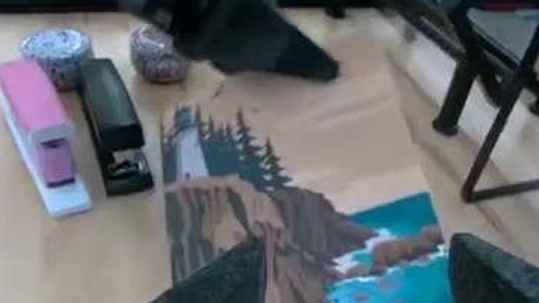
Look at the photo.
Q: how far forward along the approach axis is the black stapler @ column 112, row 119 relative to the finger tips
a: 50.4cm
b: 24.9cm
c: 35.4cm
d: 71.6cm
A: b: 24.9cm
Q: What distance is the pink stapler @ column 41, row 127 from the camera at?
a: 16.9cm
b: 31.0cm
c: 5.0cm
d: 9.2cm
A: b: 31.0cm
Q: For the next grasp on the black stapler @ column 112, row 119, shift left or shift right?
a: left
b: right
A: a: left
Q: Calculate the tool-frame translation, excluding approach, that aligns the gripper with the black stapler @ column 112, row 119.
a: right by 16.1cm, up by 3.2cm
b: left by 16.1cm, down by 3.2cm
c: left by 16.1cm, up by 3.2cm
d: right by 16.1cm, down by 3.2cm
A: b: left by 16.1cm, down by 3.2cm
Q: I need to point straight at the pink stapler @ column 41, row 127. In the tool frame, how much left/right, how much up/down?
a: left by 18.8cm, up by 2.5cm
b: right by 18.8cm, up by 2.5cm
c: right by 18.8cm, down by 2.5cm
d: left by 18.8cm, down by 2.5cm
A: d: left by 18.8cm, down by 2.5cm
